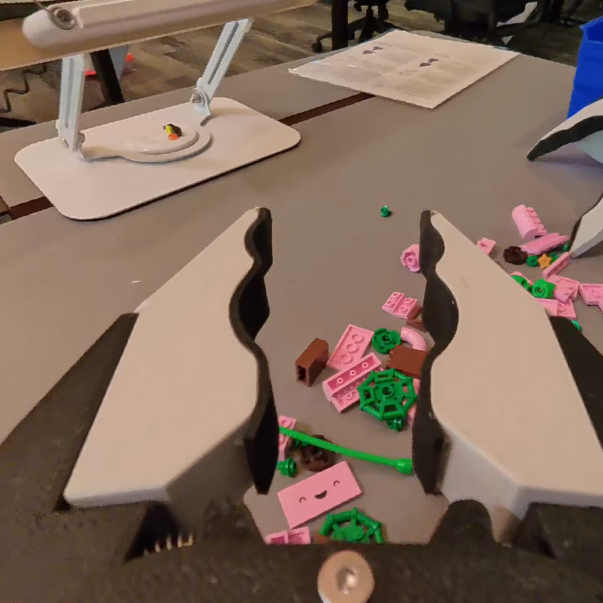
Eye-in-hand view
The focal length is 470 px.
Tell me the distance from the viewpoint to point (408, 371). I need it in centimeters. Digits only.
23.8
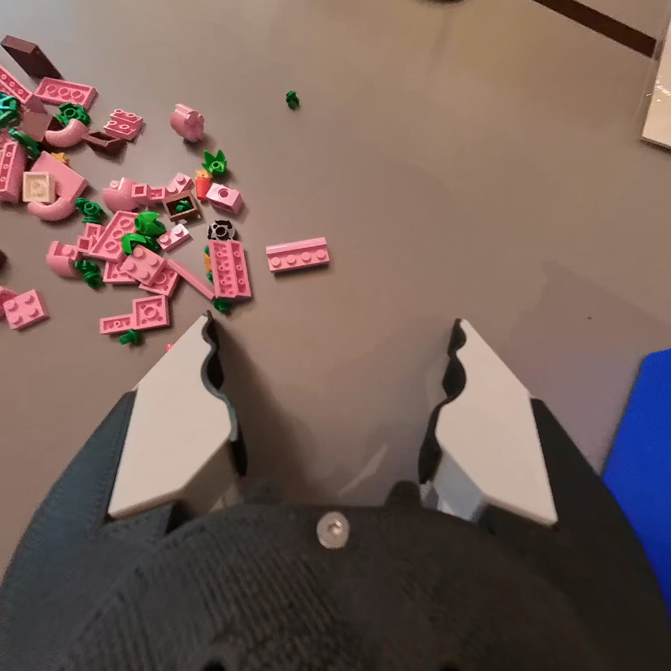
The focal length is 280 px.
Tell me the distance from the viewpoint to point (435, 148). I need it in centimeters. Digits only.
17.7
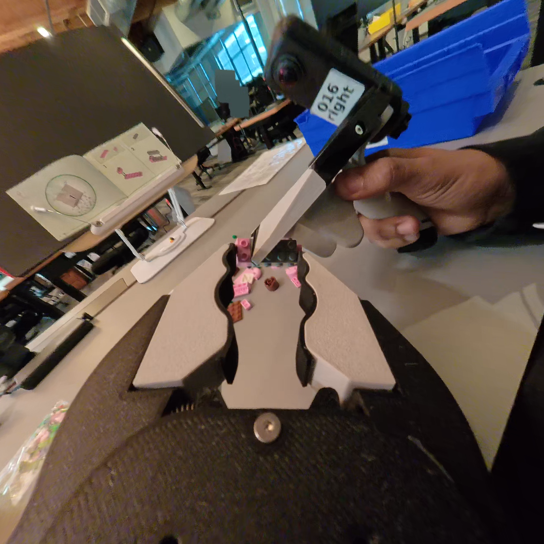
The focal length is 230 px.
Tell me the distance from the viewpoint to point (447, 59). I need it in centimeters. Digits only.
26.5
